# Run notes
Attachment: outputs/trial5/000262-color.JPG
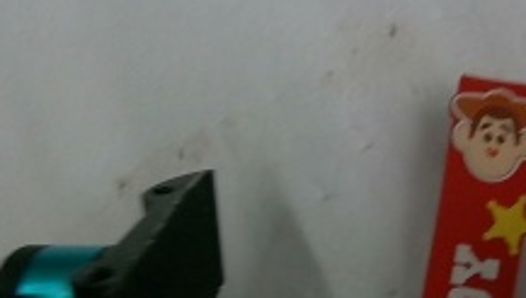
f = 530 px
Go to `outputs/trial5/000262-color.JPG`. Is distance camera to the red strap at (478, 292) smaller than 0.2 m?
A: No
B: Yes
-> B
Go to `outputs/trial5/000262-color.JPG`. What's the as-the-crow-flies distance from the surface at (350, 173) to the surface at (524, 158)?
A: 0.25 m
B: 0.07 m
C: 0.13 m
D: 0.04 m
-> D
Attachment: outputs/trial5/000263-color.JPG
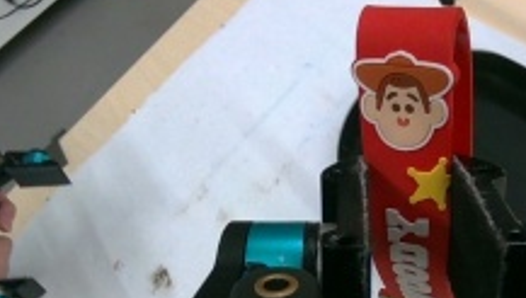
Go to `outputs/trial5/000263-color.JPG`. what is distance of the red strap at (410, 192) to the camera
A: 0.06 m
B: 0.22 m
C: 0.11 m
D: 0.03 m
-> C
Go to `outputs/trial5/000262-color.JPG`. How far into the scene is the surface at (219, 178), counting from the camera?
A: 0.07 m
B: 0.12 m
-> B
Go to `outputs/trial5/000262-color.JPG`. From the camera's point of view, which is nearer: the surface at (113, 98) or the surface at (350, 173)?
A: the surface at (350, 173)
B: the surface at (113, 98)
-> A
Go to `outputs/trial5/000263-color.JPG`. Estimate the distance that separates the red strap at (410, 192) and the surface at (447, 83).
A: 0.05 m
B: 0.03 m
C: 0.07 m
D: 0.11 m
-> B
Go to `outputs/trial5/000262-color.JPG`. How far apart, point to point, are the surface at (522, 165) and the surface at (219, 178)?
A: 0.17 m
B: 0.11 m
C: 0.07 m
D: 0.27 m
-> C
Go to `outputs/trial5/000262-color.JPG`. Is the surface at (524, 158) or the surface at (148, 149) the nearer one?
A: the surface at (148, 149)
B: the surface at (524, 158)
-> B
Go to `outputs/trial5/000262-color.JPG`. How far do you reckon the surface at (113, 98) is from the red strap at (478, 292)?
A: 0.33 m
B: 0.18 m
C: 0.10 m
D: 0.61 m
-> C
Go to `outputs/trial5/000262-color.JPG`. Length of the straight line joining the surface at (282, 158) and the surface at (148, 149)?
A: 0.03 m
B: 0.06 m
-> A
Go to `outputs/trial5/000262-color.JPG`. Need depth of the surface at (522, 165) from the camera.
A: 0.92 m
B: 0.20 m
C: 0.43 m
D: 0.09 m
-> D
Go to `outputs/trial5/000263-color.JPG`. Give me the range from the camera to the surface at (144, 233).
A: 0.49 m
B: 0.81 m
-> A
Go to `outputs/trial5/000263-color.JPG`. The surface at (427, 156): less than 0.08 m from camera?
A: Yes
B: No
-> B
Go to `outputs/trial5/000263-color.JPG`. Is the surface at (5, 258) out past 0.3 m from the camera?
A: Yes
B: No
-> A
